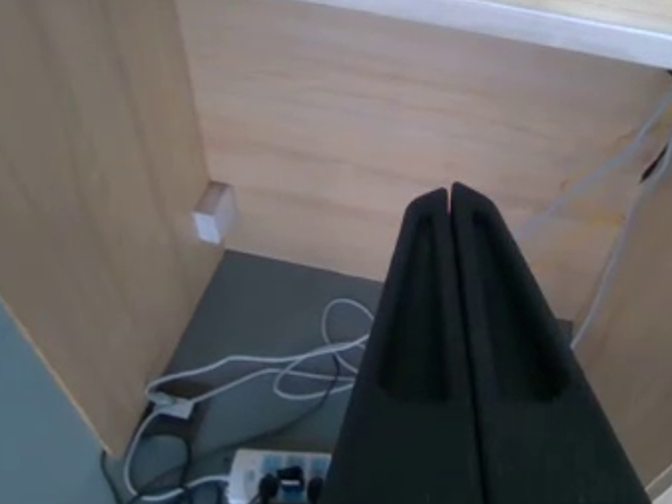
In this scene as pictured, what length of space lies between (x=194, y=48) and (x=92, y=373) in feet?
1.646

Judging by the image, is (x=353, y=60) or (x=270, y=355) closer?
(x=353, y=60)

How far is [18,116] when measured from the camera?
71.1 cm

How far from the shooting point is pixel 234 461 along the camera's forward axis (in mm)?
1125

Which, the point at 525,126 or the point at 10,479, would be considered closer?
the point at 525,126

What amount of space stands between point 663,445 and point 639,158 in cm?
42.6

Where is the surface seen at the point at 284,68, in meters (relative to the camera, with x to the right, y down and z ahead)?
(-0.073, -0.278, 1.000)

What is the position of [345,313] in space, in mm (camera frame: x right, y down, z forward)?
(28, 123, 1301)

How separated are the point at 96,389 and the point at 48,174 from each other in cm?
37.4

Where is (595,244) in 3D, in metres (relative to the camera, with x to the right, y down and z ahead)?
(0.458, -0.013, 1.104)

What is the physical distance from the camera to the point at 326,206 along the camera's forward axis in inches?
47.92

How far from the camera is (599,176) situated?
98.4 cm

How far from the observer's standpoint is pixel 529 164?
1011 mm

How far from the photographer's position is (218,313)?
130.5 centimetres

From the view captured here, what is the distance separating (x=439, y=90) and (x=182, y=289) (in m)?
0.599

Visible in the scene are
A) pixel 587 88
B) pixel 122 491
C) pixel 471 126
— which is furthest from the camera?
pixel 122 491

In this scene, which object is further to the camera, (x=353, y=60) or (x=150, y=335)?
(x=150, y=335)

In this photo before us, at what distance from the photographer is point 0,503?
3.681ft

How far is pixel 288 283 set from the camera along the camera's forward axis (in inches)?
52.92

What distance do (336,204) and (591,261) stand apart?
475 millimetres

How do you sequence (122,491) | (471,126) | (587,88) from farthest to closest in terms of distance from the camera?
1. (122,491)
2. (471,126)
3. (587,88)

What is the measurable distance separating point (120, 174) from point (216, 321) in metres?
0.442

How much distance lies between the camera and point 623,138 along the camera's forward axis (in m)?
0.925
